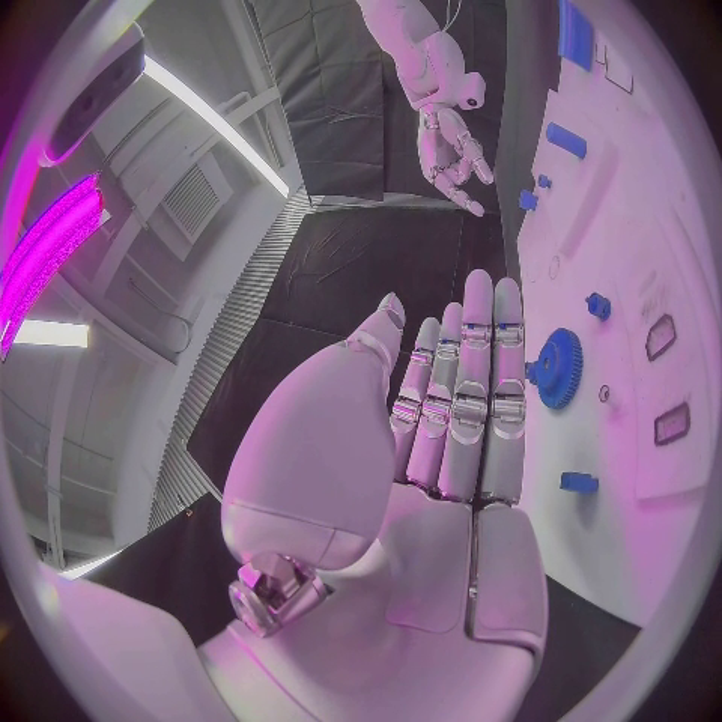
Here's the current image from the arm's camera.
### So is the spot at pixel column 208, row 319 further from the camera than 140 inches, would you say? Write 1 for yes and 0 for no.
0

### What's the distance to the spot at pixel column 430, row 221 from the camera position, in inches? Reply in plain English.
Maybe 39.2 inches.

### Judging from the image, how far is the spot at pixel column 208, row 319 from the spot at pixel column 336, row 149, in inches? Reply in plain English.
~58.1 inches

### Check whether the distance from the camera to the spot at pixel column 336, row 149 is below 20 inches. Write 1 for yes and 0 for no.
0

